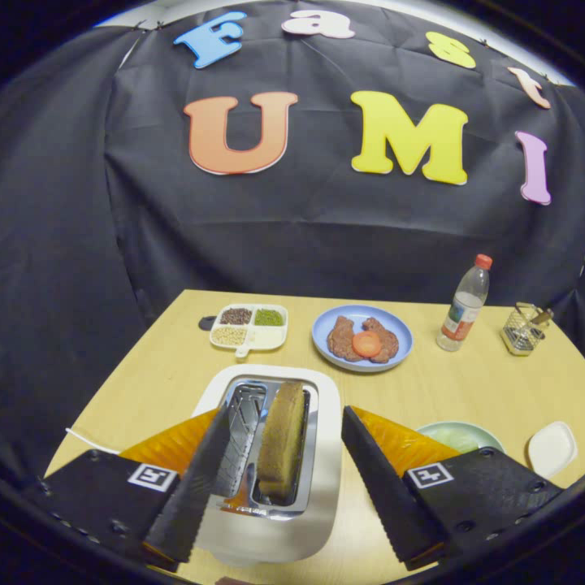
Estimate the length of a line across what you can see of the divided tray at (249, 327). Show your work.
Physical size ≈ 15.7 cm
Edge pixels: (210, 330), (287, 330)
Size in the image = 287 − 210 = 77 px
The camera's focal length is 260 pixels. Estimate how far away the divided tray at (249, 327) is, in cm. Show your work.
Depth = focal length × physical size ÷ size in the image = 260 × 15.7 ÷ 77 = 53.0 cm
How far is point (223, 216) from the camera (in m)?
0.694
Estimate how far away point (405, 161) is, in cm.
58.8
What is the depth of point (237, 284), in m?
0.793
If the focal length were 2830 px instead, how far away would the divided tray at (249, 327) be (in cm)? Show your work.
Depth = focal length × physical size ÷ size in the image = 2830 × 15.7 ÷ 77 = 577.0 cm
